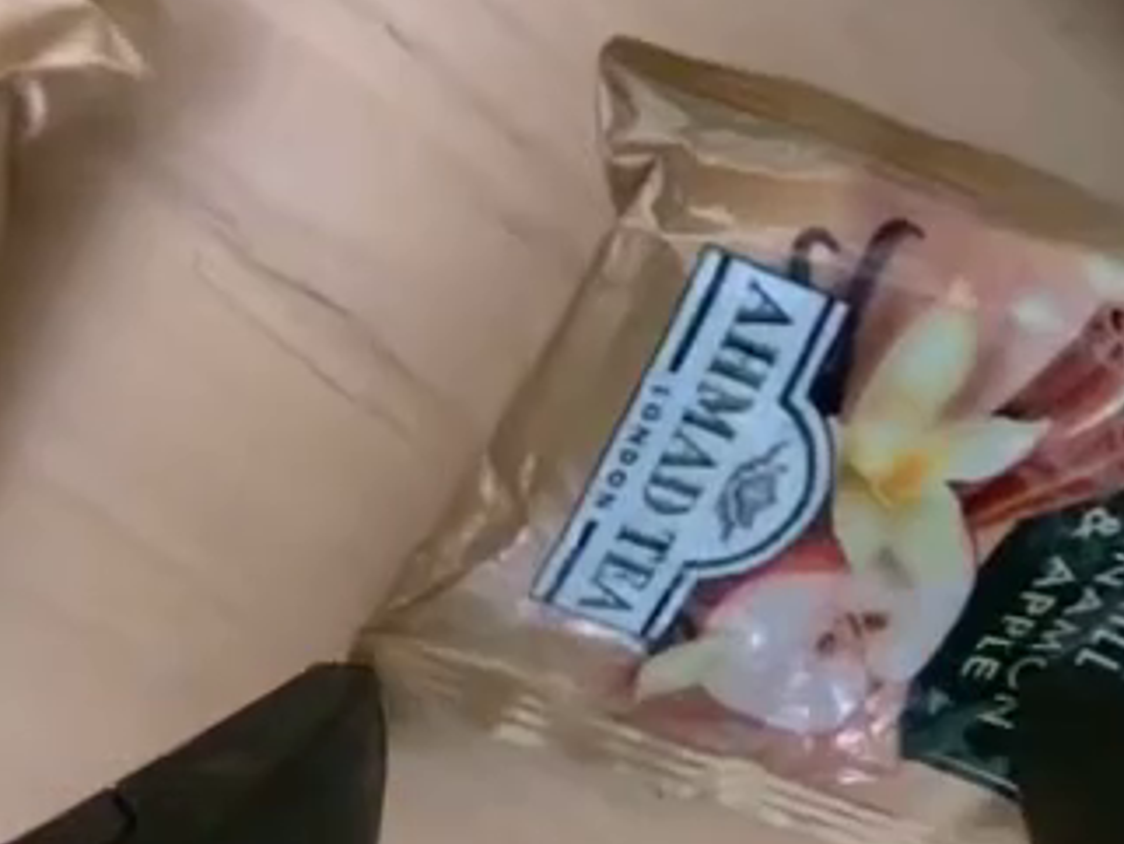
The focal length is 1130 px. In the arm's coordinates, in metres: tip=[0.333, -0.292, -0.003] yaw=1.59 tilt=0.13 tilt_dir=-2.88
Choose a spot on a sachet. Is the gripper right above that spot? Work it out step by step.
Sachet: at (901, 527)
Spot straight below the gripper: (698, 691)
Error right in the image ≈ 0.013 m
Error up in the image ≈ 0.021 m
Image right, in the arm's axes = (cos(yaw), sin(yaw)) = (cos(1.59), sin(1.59)) = (-0.019, 1.000)
Image up, in the arm's axes = (-sin(yaw), cos(yaw)) = (-1.000, -0.019)
Move = error right × image right + error up × image up = 0.013 × (-0.019, 1.000) + 0.021 × (-1.000, -0.019) = (-0.021, 0.013) m
New position = tip + move = (0.333, -0.292) + (-0.021, 0.013) = (0.312, -0.279) m
Distance to move = √((-0.021)² + 0.013²) = 0.025 m
Lined up (within 0.02 m)? 0.025 ≥ 0.02, so no
